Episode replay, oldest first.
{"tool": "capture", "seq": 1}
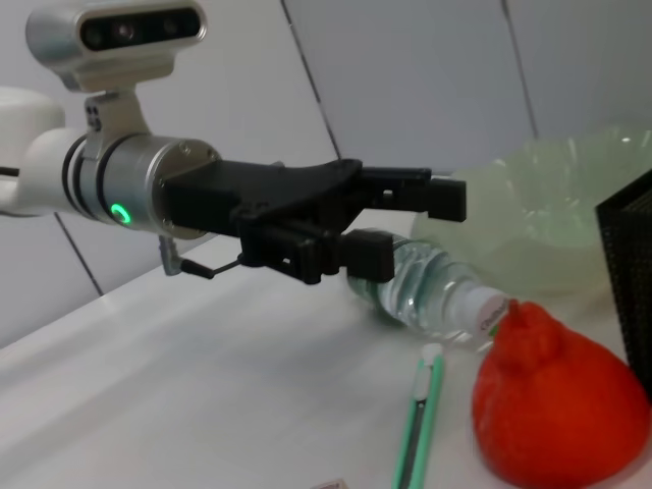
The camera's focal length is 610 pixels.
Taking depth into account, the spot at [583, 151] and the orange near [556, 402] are 33.8 centimetres apart.
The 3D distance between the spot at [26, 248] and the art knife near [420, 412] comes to 62.1 centimetres.
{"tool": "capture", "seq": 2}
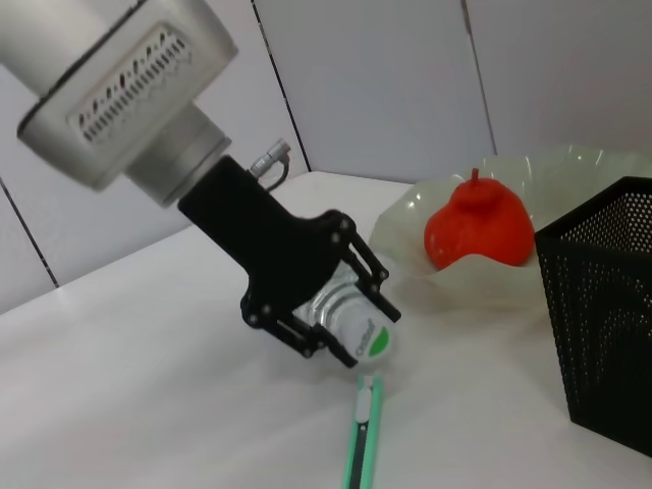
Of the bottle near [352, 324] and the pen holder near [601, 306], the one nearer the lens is the pen holder.
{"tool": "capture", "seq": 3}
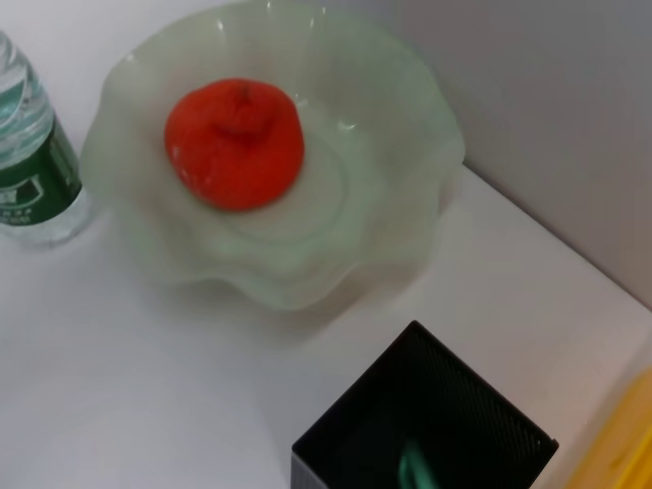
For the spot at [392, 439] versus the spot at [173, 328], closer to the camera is the spot at [392, 439].
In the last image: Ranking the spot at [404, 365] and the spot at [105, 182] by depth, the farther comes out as the spot at [105, 182].
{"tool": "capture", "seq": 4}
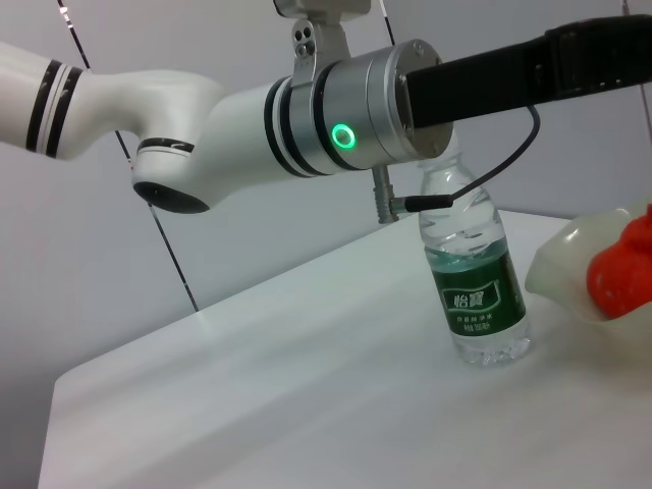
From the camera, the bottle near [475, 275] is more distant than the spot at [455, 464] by 6.2 centimetres.
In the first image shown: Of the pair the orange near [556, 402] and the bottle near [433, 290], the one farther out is the bottle.
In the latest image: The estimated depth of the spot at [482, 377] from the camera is 46.0 centimetres.
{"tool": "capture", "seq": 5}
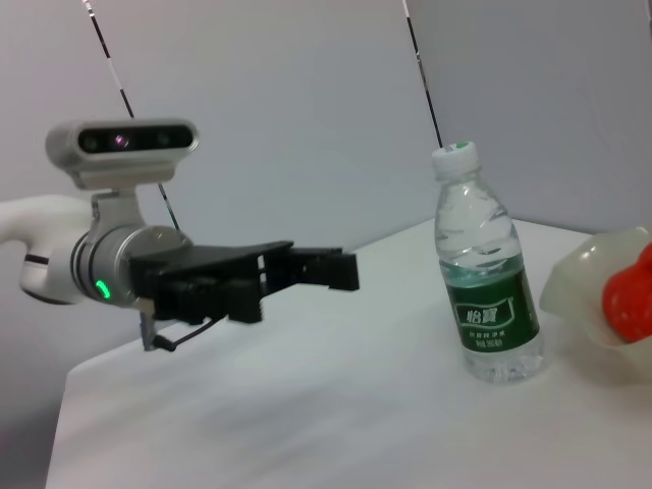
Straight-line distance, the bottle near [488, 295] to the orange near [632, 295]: 10.1 centimetres.
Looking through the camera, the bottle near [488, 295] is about 44.1 centimetres away.
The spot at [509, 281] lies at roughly 43.9 centimetres from the camera.
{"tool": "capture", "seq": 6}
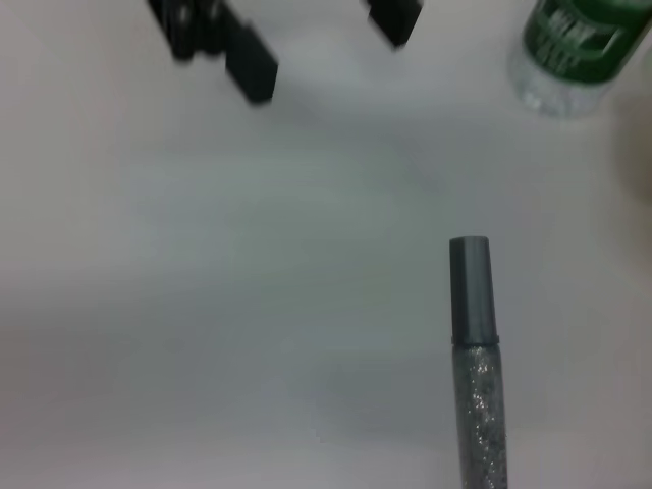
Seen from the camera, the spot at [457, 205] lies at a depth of 33.1 centimetres.
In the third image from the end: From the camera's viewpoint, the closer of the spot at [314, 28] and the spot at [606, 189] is the spot at [314, 28].
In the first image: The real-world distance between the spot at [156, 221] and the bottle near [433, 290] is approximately 19.2 centimetres.
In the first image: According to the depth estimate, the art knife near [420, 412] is 36.8 centimetres from the camera.
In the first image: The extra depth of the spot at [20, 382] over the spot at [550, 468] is 38.1 centimetres.
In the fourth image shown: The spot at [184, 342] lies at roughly 74.7 centimetres from the camera.
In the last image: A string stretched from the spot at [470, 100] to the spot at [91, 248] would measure 22.6 centimetres.
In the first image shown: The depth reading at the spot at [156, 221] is 31.9 centimetres.
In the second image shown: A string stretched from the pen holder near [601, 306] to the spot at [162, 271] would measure 57.9 centimetres.
